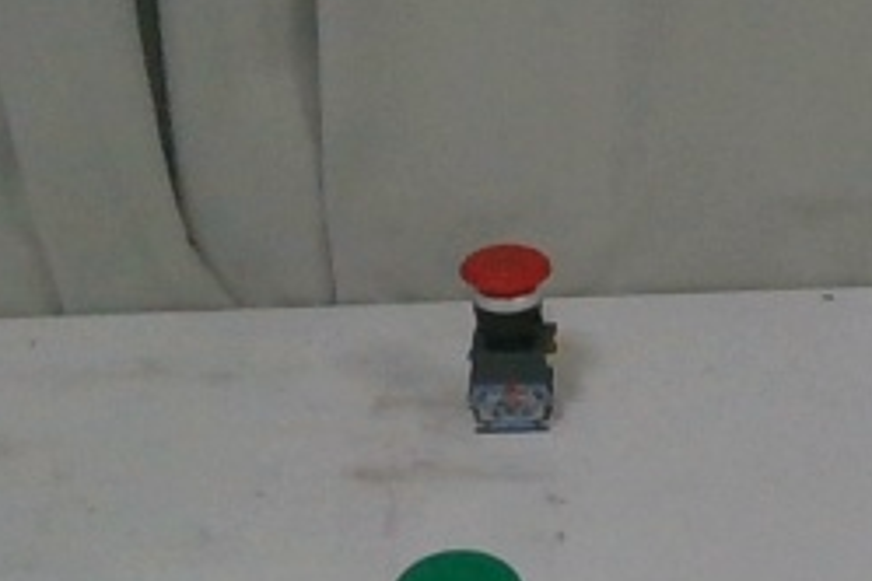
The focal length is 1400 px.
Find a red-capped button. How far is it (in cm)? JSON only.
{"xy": [502, 274], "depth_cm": 57.8}
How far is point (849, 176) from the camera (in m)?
0.668
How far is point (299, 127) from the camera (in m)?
0.645
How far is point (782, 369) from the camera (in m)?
0.645
